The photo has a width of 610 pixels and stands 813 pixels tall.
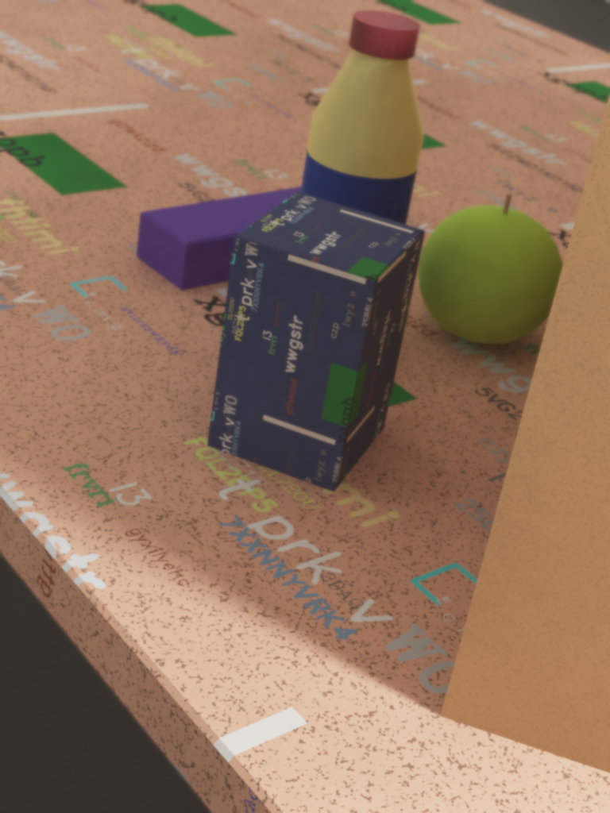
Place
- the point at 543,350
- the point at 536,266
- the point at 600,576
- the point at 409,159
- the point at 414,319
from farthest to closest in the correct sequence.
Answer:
the point at 414,319, the point at 536,266, the point at 409,159, the point at 600,576, the point at 543,350

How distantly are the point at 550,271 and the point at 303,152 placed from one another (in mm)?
289

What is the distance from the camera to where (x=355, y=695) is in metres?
0.433

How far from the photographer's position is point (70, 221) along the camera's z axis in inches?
28.56

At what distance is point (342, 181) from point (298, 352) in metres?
0.112

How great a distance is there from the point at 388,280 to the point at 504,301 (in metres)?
0.143

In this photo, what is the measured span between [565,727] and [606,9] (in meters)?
5.045

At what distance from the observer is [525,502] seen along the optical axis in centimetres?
38.4

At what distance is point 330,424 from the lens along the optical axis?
1.706 ft

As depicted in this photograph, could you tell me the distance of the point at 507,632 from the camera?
0.407m

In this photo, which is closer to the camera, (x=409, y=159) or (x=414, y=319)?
(x=409, y=159)

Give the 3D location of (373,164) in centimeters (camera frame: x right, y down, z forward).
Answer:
(3.1, -10.8, 58.2)

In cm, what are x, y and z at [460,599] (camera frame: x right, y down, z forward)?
(5.8, 7.2, 48.6)

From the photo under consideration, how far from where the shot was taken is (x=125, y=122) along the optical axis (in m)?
0.877

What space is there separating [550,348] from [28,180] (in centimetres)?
48.2

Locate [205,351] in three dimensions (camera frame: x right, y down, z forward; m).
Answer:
(-0.047, -0.026, 0.621)

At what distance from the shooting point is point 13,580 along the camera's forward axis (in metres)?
1.649

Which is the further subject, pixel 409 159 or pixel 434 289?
pixel 434 289

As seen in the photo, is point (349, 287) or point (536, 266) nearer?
point (349, 287)

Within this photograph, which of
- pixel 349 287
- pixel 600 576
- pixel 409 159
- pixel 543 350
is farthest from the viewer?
pixel 409 159

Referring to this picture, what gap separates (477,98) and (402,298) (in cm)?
56.2

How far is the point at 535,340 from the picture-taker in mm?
683

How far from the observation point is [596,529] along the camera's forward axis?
38.1 cm
